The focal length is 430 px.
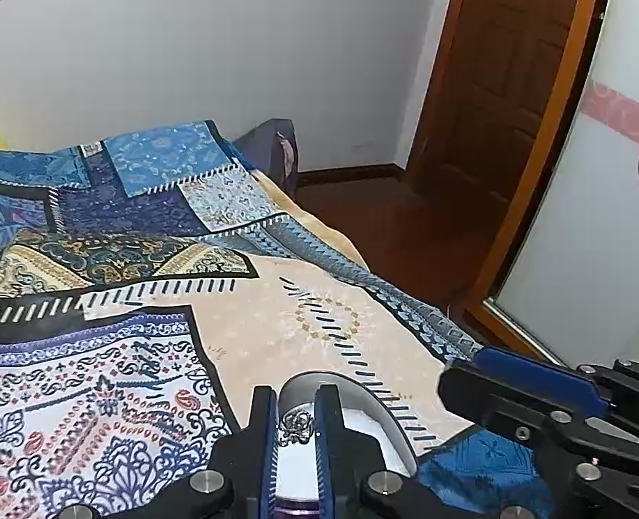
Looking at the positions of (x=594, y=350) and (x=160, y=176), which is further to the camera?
(x=594, y=350)

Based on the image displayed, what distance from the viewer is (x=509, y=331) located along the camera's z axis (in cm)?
122.9

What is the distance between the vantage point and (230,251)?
0.410 meters

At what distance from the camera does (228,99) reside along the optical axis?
148.4 cm

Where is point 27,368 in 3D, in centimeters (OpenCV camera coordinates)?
(-19.7, 7.0, 23.4)

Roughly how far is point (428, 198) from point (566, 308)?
116.2 cm

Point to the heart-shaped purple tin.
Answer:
(370,424)

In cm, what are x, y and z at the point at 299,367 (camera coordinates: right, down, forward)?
(-1.4, 7.7, 29.9)

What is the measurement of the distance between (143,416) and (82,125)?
4.187ft

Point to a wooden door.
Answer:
(513,51)

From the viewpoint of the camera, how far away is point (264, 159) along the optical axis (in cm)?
144.6

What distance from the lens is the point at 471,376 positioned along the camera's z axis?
138mm

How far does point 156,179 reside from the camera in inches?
25.60

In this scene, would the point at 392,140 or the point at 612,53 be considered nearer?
the point at 612,53

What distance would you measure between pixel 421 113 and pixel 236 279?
6.386 ft

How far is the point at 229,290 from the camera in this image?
0.355 metres

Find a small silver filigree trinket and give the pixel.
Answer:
(297, 424)

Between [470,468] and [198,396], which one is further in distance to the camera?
[198,396]

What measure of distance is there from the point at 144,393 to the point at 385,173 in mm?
2145

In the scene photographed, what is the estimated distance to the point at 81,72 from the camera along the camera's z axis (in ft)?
3.582
